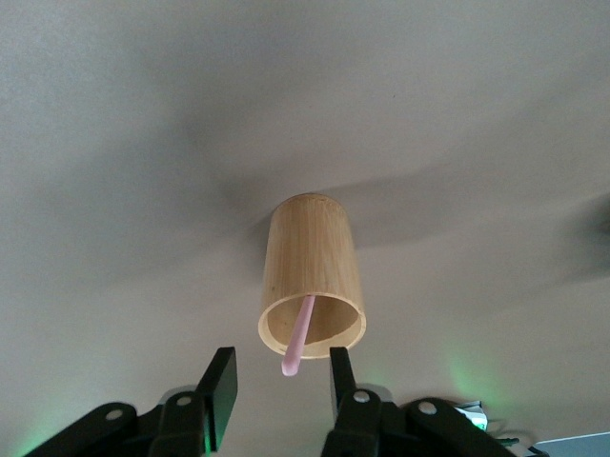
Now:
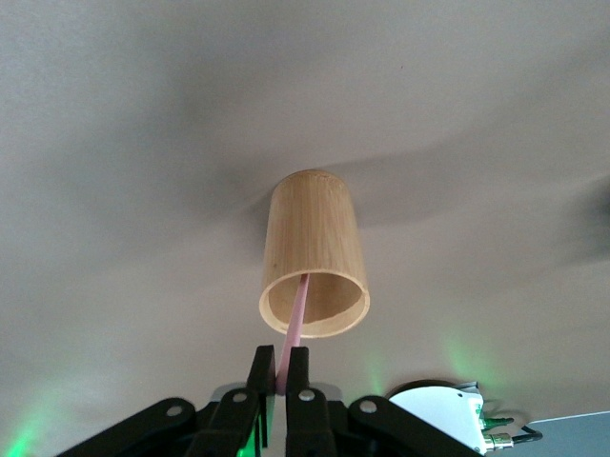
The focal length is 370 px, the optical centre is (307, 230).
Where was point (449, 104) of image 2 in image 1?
[441, 130]
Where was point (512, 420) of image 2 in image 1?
[517, 440]
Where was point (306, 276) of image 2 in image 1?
[303, 298]
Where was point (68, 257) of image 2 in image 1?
[73, 278]
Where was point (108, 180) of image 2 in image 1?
[113, 204]
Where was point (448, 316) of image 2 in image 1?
[448, 335]
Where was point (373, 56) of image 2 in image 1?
[366, 86]
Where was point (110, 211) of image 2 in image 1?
[114, 234]
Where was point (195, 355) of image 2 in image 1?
[197, 375]
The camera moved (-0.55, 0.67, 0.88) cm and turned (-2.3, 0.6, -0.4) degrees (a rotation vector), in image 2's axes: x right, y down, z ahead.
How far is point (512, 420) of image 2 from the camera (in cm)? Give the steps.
In image 1: (517, 440)
Lens distortion: small
Corrected for the turn = (517, 440) rotated by (2.3, -0.6, 0.4) degrees = (506, 421)
Shift in x = 506 - 512 = -6 px, too small to triangulate
Depth by eye ~ 63.9 cm
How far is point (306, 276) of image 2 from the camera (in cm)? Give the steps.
In image 1: (303, 298)
Lens distortion: small
Corrected for the turn = (303, 298) rotated by (2.3, -0.6, 0.4) degrees = (299, 283)
Shift in x = 299 - 306 = -7 px, too small to triangulate
Depth by eye ~ 25.7 cm
